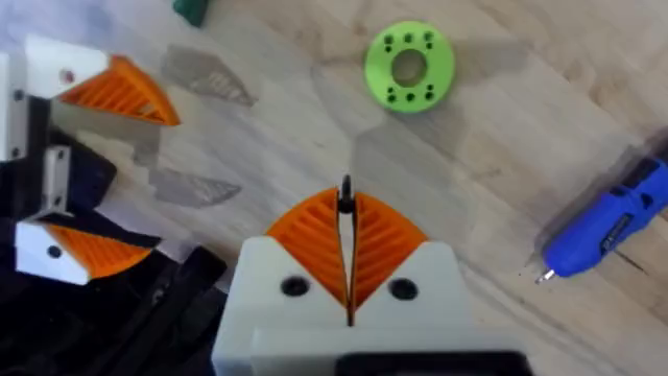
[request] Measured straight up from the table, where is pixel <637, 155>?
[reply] 0 millimeters
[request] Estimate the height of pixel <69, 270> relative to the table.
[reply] 192 millimeters
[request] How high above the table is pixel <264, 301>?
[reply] 346 millimeters
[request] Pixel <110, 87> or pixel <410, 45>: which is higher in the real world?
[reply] pixel <110, 87>
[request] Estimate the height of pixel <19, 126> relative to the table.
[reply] 188 millimeters
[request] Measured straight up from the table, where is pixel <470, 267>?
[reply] 0 millimeters
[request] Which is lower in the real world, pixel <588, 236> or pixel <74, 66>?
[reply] pixel <588, 236>
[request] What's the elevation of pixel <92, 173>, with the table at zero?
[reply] 15 millimeters
